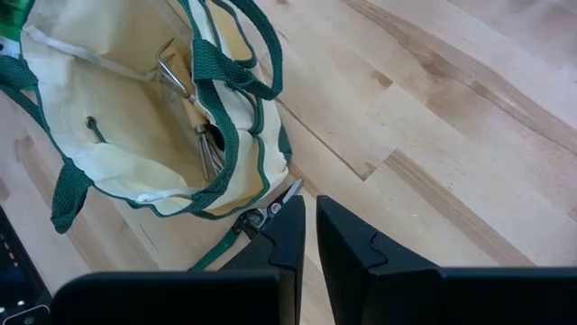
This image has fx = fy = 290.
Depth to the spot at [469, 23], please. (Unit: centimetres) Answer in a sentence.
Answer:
The camera sees the spot at [469, 23] at a depth of 26.5 centimeters.
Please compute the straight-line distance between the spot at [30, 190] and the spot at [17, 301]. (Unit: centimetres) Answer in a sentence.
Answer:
The spot at [17, 301] lies at a distance from the spot at [30, 190] of about 13.9 centimeters.
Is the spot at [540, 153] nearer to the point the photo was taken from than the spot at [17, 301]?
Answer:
Yes
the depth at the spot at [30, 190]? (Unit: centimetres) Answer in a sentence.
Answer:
The spot at [30, 190] has a depth from the camera of 39.3 centimeters.
